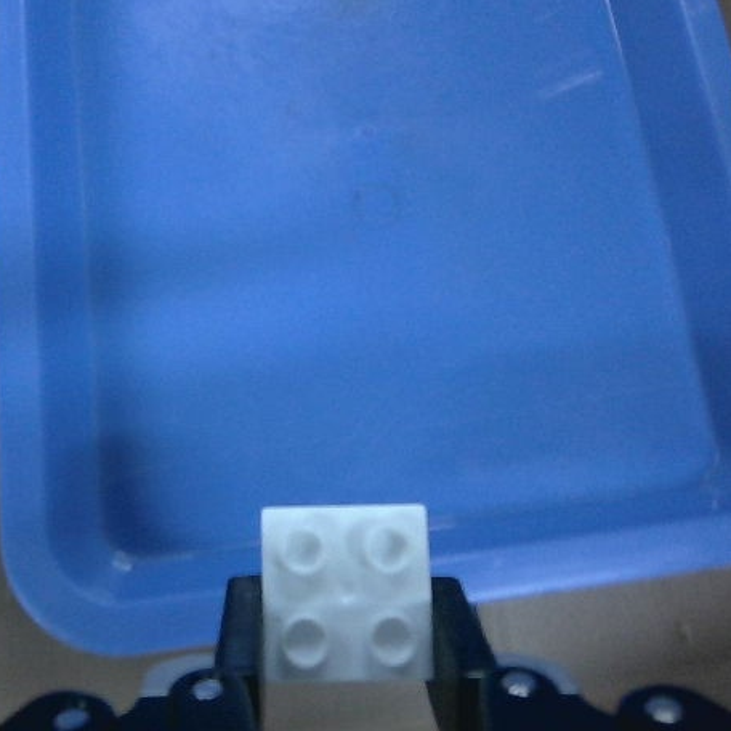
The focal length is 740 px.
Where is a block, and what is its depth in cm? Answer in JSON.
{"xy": [347, 569], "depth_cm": 14.6}
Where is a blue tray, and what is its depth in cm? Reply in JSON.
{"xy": [355, 230], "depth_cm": 24.0}
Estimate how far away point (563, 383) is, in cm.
22.9
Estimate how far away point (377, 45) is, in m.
0.252
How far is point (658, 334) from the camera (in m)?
0.231
